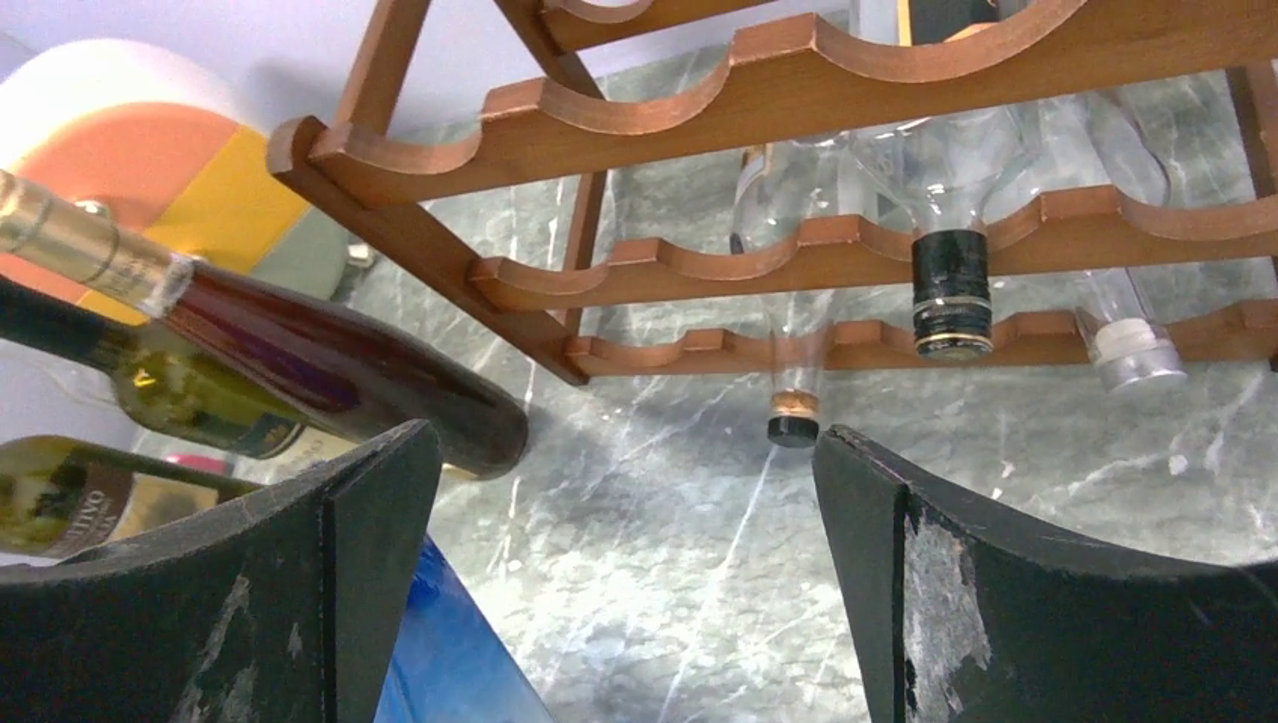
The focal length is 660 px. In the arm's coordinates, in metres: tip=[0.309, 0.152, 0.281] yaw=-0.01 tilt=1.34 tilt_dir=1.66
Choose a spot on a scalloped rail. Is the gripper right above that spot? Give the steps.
Scalloped rail: at (552, 134)
Spot straight below the gripper: (824, 581)
Offset right in the picture ≈ -0.043 m
Offset up in the picture ≈ 0.130 m
Picture right, in the arm's axes = (cos(yaw), sin(yaw)) = (cos(-0.01), sin(-0.01)) = (1.000, -0.010)
Picture up, in the arm's axes = (-sin(yaw), cos(yaw)) = (0.010, 1.000)
Move = offset right × picture right + offset up × picture up = -0.043 × (1.000, -0.010) + 0.130 × (0.010, 1.000) = (-0.042, 0.130) m
New position = tip + move = (0.309, 0.152) + (-0.042, 0.130) = (0.267, 0.282) m
Distance to move = √((-0.042)² + 0.130²) = 0.137 m
Lined up (within 0.02 m)? 0.137 ≥ 0.02, so no
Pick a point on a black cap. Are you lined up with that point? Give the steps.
Black cap: at (791, 430)
Spot straight below the gripper: (824, 581)
Offset right in the picture ≈ -0.001 m
Offset up in the picture ≈ 0.073 m
Picture right, in the arm's axes = (cos(yaw), sin(yaw)) = (cos(-0.01), sin(-0.01)) = (1.000, -0.010)
Picture up, in the arm's axes = (-sin(yaw), cos(yaw)) = (0.010, 1.000)
Move = offset right × picture right + offset up × picture up = -0.001 × (1.000, -0.010) + 0.073 × (0.010, 1.000) = (0.000, 0.073) m
New position = tip + move = (0.309, 0.152) + (0.000, 0.073) = (0.309, 0.225) m
Distance to move = √(0.000² + 0.073²) = 0.073 m
Lined up (within 0.02 m)? 0.073 ≥ 0.02, so no
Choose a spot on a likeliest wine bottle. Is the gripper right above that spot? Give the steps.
Likeliest wine bottle: at (335, 360)
Spot straight below the gripper: (824, 581)
Offset right in the picture ≈ -0.219 m
Offset up in the picture ≈ 0.102 m
Picture right, in the arm's axes = (cos(yaw), sin(yaw)) = (cos(-0.01), sin(-0.01)) = (1.000, -0.010)
Picture up, in the arm's axes = (-sin(yaw), cos(yaw)) = (0.010, 1.000)
Move = offset right × picture right + offset up × picture up = -0.219 × (1.000, -0.010) + 0.102 × (0.010, 1.000) = (-0.218, 0.104) m
New position = tip + move = (0.309, 0.152) + (-0.218, 0.104) = (0.091, 0.256) m
Distance to move = √((-0.218)² + 0.104²) = 0.242 m
Lined up (within 0.02 m)? 0.242 ≥ 0.02, so no
